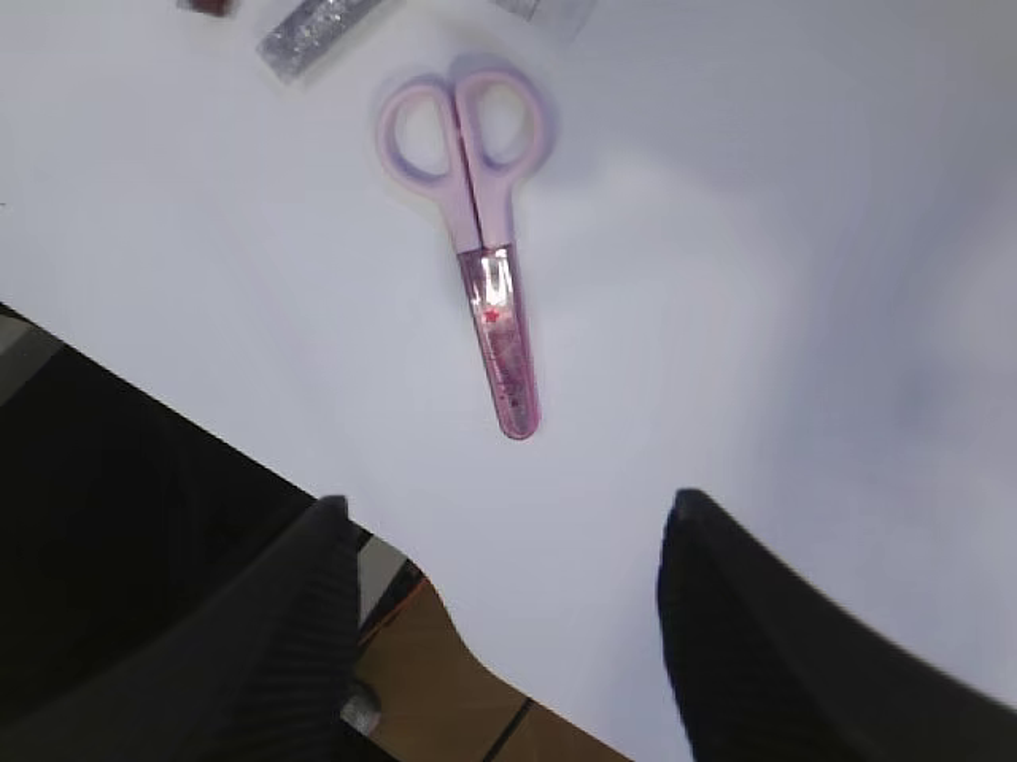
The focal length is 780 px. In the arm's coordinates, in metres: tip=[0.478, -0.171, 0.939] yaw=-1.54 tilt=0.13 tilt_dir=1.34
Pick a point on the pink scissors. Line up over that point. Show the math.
Pink scissors: at (477, 238)
Going straight down, the gripper lands at: (550, 259)
Gap right in the image ~ -0.025 m
Gap up in the image ~ 0.007 m
Image right, in the arm's axes = (cos(yaw), sin(yaw)) = (cos(-1.54), sin(-1.54)) = (0.031, -1.000)
Image up, in the arm's axes = (-sin(yaw), cos(yaw)) = (1.000, 0.031)
Move = gap right * image right + gap up * image up = -0.025 * (0.031, -1.000) + 0.007 * (1.000, 0.031) = (0.006, 0.025) m
New position = tip + move = (0.478, -0.171) + (0.006, 0.025) = (0.484, -0.146) m
Length of the move = sqrt(0.006**2 + 0.025**2) = 0.026 m
Lined up already (within 0.02 m)? 0.026 >= 0.02, so no
